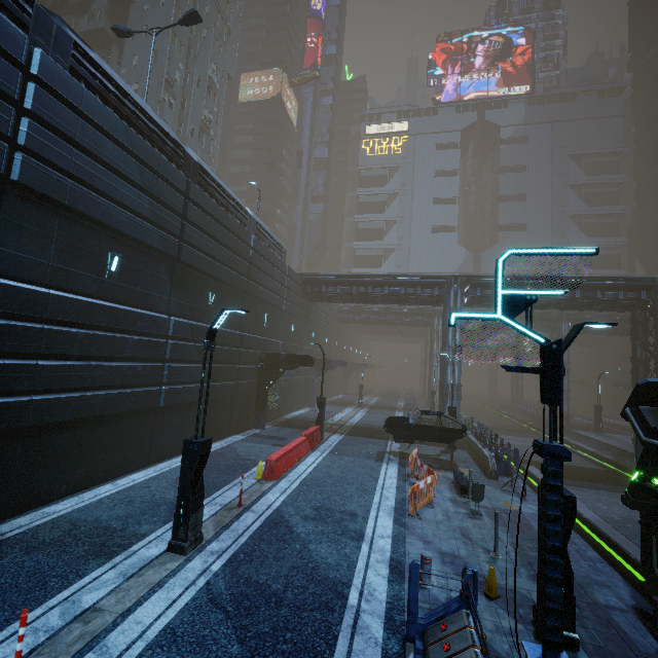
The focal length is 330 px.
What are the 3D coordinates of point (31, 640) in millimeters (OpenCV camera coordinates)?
(-4552, 4756, 5031)

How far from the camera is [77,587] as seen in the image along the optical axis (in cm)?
617

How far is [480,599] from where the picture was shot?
666cm

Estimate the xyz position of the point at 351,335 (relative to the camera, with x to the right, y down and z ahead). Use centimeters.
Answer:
(372, 113, 5544)

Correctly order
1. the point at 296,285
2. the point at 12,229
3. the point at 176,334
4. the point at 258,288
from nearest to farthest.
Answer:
1. the point at 12,229
2. the point at 176,334
3. the point at 258,288
4. the point at 296,285

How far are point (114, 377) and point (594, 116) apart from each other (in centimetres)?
8801

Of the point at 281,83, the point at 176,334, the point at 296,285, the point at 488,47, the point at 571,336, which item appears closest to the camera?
the point at 571,336

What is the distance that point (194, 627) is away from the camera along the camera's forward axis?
5.47 meters

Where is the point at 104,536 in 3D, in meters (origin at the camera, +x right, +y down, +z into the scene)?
(-5.40, 4.98, 7.91)

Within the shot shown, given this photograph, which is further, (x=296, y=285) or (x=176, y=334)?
(x=296, y=285)

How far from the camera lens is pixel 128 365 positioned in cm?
1141

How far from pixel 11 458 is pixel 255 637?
767 centimetres

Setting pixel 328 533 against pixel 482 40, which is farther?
pixel 482 40

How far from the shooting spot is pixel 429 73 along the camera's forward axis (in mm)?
71312

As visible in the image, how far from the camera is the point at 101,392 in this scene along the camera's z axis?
1050cm

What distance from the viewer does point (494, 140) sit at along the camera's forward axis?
7088 centimetres

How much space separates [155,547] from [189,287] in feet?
33.3

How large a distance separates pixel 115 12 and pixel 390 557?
170ft

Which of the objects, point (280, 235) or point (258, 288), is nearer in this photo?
point (258, 288)

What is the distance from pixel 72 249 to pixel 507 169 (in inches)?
3001

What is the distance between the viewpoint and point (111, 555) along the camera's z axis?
7.19 meters

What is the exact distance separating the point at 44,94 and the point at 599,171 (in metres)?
82.4

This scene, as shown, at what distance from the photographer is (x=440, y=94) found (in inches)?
2753
